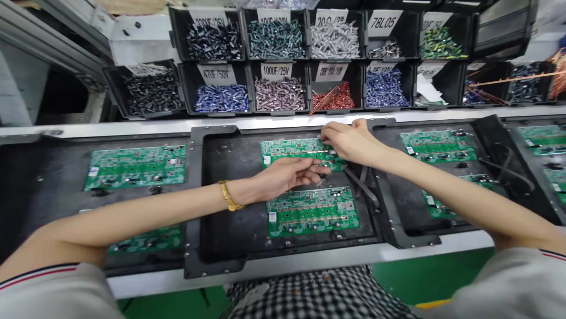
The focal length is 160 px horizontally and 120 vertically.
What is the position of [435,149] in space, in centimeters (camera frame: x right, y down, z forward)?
(33.5, -2.9, 32.5)

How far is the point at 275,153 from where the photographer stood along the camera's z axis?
0.315 metres

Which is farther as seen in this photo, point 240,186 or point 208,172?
point 208,172

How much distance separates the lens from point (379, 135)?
1.093ft

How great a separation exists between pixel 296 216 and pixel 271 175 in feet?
0.444

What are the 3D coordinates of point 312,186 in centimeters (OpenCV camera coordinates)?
(5.6, 6.9, 30.1)

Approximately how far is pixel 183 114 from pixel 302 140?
0.256 m

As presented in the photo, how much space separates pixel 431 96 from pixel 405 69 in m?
0.109

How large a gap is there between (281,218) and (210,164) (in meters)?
0.187

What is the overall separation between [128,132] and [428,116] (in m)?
0.631

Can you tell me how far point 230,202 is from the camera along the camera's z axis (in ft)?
0.683

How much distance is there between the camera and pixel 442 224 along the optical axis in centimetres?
28.2

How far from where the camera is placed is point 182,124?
330 mm

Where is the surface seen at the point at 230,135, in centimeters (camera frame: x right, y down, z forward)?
(-10.5, -6.4, 32.6)

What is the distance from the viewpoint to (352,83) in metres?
0.343

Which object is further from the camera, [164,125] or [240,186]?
[164,125]

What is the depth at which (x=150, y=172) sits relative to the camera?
314 mm

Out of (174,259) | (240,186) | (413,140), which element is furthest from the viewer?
(413,140)

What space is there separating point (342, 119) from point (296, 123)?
101mm

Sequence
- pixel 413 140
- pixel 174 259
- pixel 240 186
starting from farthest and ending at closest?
pixel 413 140, pixel 174 259, pixel 240 186

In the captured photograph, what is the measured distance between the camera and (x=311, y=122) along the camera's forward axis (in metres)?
0.340

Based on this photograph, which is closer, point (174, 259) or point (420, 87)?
point (174, 259)

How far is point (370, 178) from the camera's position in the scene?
0.281m
